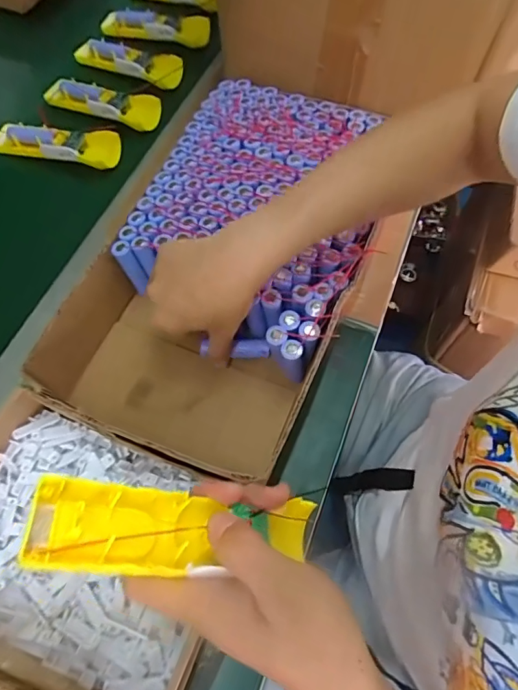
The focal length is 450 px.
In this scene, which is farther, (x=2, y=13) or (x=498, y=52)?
(x=2, y=13)

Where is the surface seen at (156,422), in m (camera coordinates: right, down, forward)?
(-0.094, 0.071, 0.411)

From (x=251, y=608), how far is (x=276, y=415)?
0.216 metres

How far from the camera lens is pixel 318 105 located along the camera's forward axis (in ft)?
1.611

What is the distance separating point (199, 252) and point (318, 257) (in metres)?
0.123

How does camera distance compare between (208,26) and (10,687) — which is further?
(208,26)

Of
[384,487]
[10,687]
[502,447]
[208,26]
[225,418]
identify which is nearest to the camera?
[502,447]

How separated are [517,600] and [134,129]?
0.606 meters

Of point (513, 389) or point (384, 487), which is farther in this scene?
point (384, 487)

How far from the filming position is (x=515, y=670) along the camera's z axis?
0.199m

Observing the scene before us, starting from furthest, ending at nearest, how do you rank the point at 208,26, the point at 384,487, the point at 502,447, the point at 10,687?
the point at 208,26 → the point at 384,487 → the point at 10,687 → the point at 502,447

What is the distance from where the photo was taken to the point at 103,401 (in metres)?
0.410

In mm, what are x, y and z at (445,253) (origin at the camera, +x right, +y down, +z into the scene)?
(537, -264, 1295)

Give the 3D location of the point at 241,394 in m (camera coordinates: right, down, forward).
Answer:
(-0.016, 0.047, 0.428)

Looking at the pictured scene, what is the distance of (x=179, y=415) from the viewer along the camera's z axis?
16.42 inches

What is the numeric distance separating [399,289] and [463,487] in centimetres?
108.2

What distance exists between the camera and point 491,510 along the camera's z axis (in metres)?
0.234

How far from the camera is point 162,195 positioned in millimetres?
444

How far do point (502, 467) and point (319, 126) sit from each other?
39.0 cm

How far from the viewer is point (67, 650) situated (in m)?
0.319

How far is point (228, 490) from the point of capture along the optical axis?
0.859 ft

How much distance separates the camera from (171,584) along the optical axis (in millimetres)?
222

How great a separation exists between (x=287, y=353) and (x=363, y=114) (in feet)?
0.960
